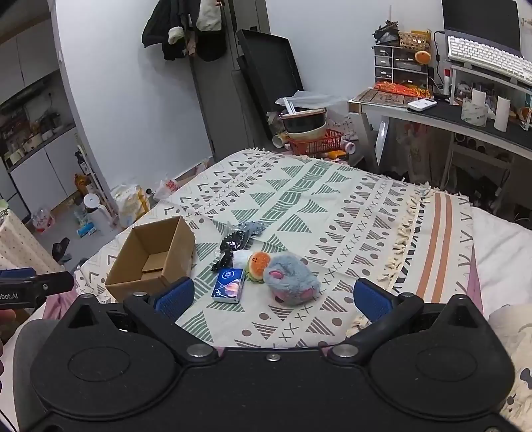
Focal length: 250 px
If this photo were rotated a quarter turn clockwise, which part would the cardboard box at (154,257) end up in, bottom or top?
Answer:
top
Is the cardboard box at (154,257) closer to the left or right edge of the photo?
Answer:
left
